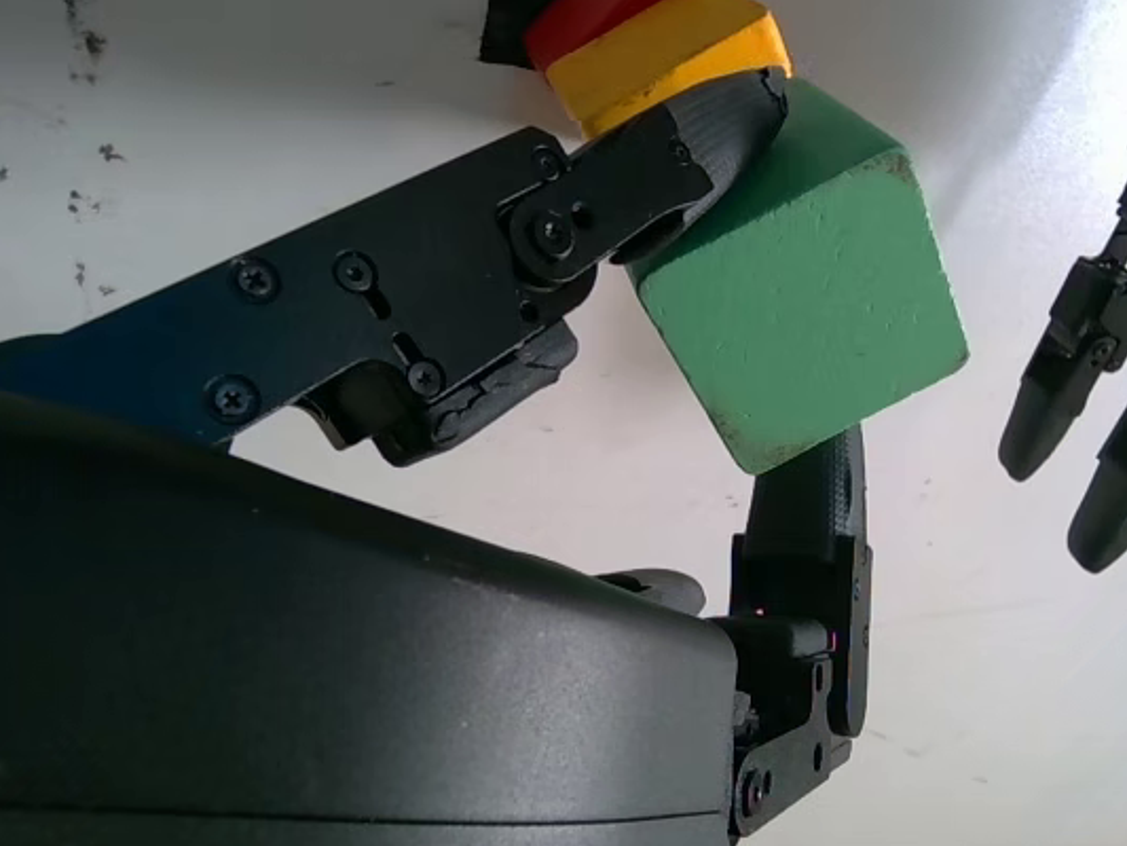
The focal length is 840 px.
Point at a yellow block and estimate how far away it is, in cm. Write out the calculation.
Pixel: (707, 32)
Endpoints: (554, 89), (773, 19)
Size in the image = √((773 − 554)² + (89 − 19)²) = 230 px
Actual size ≈ 5.3 cm
Depth = focal length × actual size ÷ size in the image = 840 × 5.3 ÷ 230 = 19.4 cm
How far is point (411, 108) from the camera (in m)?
0.252
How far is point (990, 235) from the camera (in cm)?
33.3
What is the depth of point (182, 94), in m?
0.235
